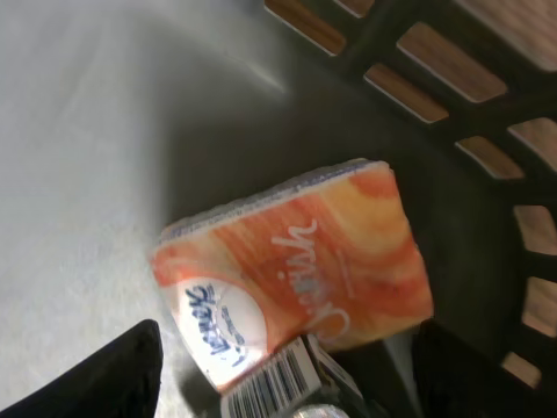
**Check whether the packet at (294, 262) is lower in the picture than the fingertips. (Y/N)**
N.

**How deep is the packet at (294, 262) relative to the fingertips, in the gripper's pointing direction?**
Still 1.7 centimetres.

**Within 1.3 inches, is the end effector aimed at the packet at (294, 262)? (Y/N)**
Y

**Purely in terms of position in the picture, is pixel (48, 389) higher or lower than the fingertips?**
In the picture, pixel (48, 389) appears lower than the fingertips.

